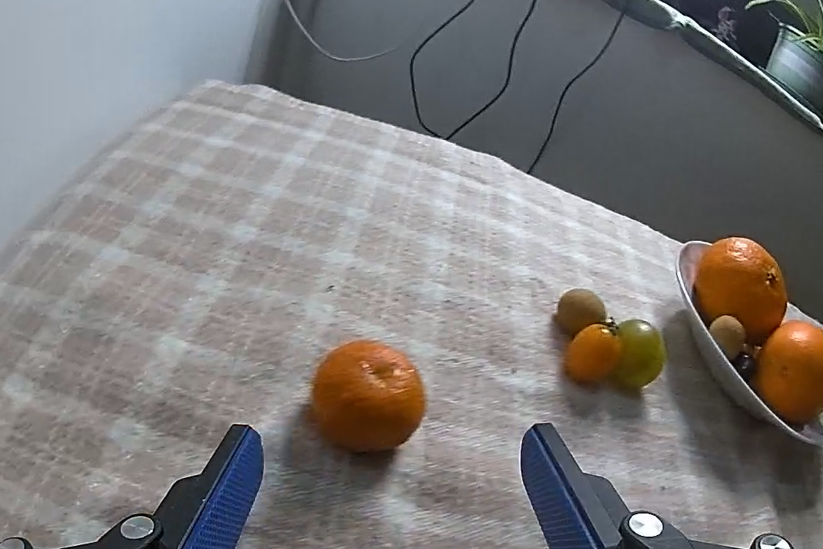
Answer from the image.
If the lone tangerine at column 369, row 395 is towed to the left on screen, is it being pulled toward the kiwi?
no
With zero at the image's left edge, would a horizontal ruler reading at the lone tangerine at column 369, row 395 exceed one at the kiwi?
no
